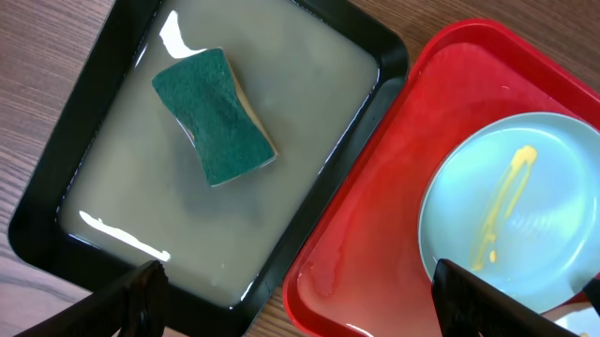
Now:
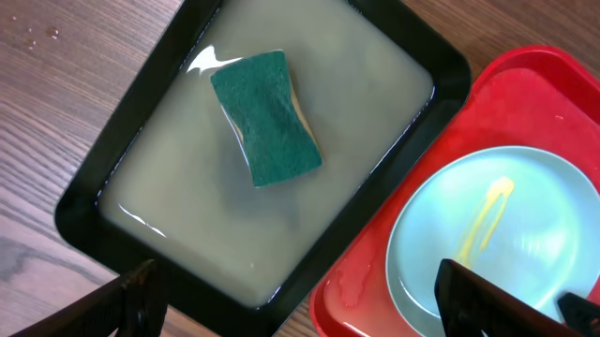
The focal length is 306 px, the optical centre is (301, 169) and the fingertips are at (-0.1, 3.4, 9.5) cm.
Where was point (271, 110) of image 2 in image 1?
[216, 108]
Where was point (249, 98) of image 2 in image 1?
[193, 98]
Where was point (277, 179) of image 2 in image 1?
[231, 175]
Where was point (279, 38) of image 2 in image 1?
[220, 37]
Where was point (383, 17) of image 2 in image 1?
[319, 6]
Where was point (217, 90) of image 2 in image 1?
[159, 93]
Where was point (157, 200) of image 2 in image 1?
[116, 210]
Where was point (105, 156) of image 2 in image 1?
[56, 171]
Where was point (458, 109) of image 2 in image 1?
[402, 89]
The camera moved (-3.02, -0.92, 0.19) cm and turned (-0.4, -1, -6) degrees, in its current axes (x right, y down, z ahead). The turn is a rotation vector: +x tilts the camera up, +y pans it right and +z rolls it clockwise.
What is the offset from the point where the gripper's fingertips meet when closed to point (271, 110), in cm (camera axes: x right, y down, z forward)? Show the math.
In image 1: (216, 108)
Lens distortion: small
Without the rotation = (216, 108) rotated by (0.4, 1, 6) degrees = (229, 98)
Shift in x = 229 - 271 = -42 px
Pixels from centre = 229 - 301 = -72 px
Depth = (focal length * move right - pixels from centre * move ahead) / shift = (306 * (-3.02) - (-72) * 0.19) / (-42) = (-924.12 - (-13.68)) / (-42) = -910.44 / (-42) = 21.7 cm
Right of the camera = (x - centre x) * depth / focal length = (271 - 301) * 21.7 / 306 = -2.1 cm
Down from the camera = (y - centre y) * depth / focal length = (110 - 169) * 21.7 / 306 = -4.2 cm
From the fingertips = (right, down, depth) - fingertips = (-2.1, -4.2, 21.7) - (-0.1, 3.4, 9.5) = (-2.0, -7.6, 12.2) cm
If I closed now, would that point be between the fingertips? no
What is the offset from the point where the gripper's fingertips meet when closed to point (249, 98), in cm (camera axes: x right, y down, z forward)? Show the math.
In image 1: (193, 98)
Lens distortion: small
Without the rotation = (193, 98) rotated by (0.4, 1, 6) degrees = (207, 86)
Shift in x = 207 - 249 = -42 px
Pixels from centre = 207 - 301 = -94 px
Depth = (focal length * move right - pixels from centre * move ahead) / shift = (306 * (-3.02) - (-94) * 0.19) / (-42) = (-924.12 - (-17.86)) / (-42) = -906.26 / (-42) = 21.6 cm
Right of the camera = (x - centre x) * depth / focal length = (249 - 301) * 21.6 / 306 = -3.7 cm
Down from the camera = (y - centre y) * depth / focal length = (98 - 169) * 21.6 / 306 = -5.0 cm
From the fingertips = (right, down, depth) - fingertips = (-3.7, -5.0, 21.6) - (-0.1, 3.4, 9.5) = (-3.6, -8.4, 12.1) cm
If I closed now, would that point be between the fingertips? no
